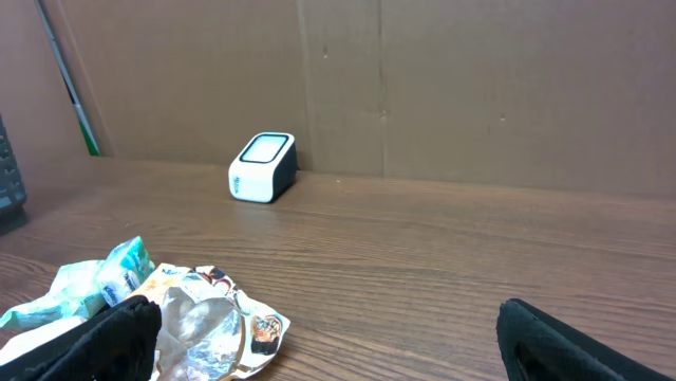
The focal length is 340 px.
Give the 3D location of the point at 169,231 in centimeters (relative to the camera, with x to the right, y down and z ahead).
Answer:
(-25.3, 6.5, 52.3)

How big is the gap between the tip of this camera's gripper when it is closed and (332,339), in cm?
24.7

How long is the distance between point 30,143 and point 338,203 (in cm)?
88.9

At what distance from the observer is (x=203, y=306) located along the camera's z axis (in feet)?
0.999

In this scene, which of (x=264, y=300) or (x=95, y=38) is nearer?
(x=264, y=300)

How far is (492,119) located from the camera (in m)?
0.544

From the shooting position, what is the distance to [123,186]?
70.3cm

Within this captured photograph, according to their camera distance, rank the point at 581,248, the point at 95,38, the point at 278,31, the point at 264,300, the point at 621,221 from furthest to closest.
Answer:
1. the point at 95,38
2. the point at 278,31
3. the point at 621,221
4. the point at 581,248
5. the point at 264,300

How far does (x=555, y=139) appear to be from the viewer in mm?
524

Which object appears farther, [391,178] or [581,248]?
[391,178]

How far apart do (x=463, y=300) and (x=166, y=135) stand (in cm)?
76.3

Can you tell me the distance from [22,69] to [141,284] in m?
0.861

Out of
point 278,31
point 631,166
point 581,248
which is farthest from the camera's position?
point 278,31

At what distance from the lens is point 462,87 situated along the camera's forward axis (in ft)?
1.781

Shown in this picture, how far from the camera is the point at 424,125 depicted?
58.9 cm

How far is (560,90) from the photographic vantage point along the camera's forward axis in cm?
49.7

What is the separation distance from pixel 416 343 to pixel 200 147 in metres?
0.673

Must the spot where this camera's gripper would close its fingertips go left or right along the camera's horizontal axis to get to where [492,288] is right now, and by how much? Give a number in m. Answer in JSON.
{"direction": "right", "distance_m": 0.167}

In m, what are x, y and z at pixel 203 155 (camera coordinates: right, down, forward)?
(-0.311, -0.080, 0.807)

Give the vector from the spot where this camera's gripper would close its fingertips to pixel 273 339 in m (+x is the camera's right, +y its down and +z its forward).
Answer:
(-0.053, 0.094, 0.200)

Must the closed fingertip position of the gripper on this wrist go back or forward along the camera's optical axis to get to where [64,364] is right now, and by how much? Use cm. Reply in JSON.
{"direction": "back", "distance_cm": 3.3}

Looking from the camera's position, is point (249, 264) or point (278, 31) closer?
point (249, 264)

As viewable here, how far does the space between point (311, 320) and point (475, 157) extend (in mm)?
398

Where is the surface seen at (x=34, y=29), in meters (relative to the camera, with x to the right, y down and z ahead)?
(-0.769, -0.408, 0.870)

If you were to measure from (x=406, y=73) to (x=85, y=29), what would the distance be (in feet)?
2.509

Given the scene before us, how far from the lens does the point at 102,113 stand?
0.890 meters

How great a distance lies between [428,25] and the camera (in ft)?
1.725
